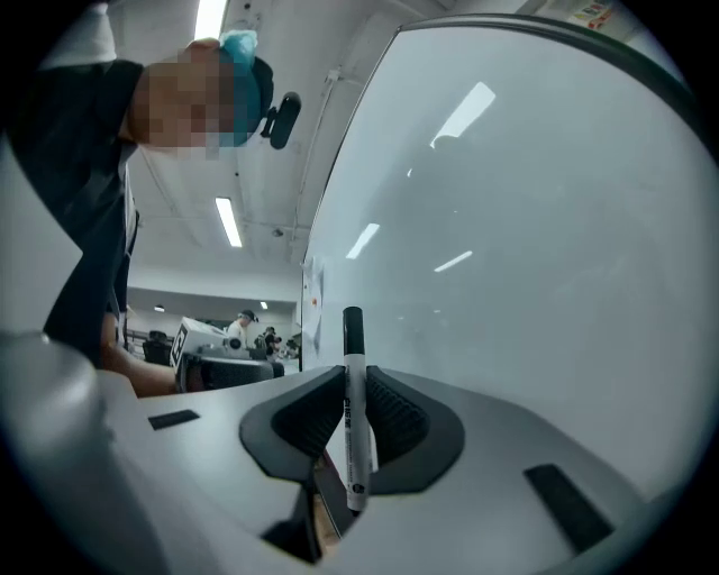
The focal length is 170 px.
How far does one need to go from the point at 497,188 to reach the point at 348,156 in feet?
1.319

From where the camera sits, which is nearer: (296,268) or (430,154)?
(430,154)

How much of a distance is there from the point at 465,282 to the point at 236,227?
3148mm

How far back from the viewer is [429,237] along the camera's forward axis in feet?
0.450

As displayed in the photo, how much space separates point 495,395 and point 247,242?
13.886 ft

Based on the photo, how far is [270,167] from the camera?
189.9 cm

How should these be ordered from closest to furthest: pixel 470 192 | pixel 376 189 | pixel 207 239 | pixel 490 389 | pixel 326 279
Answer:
pixel 490 389 → pixel 470 192 → pixel 376 189 → pixel 326 279 → pixel 207 239

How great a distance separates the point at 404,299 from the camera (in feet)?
0.538

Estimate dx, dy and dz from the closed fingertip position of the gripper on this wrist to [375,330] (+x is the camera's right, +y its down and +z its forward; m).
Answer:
(0.026, 0.004, 0.103)

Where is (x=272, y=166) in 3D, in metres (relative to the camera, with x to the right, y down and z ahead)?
(-1.210, -1.636, 1.895)

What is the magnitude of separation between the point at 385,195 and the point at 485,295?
173 mm

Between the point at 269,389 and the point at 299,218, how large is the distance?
311.5 centimetres

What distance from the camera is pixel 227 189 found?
208.4cm

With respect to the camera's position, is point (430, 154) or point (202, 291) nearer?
point (430, 154)

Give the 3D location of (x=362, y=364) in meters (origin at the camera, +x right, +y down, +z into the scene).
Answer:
(0.001, 0.055, 0.113)

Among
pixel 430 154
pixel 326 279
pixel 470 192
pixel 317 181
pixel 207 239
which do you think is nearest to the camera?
pixel 470 192

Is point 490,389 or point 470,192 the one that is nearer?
point 490,389

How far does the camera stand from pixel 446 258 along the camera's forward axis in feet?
0.396

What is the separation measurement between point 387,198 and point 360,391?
0.694 ft

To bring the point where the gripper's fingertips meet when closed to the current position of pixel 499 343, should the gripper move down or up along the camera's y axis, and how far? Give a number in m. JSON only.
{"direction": "up", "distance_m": 0.020}

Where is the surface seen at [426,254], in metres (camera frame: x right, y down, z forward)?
(0.057, -0.027, 0.141)

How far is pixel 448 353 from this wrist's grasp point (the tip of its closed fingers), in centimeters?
7.2

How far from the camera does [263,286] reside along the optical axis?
3.830 m

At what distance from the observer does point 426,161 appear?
0.450 ft

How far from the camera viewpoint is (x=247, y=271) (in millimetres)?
3738

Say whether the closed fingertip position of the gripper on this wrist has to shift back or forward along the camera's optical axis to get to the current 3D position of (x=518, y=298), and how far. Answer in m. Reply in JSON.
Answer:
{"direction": "back", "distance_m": 0.034}

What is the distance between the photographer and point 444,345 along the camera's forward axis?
11.7cm
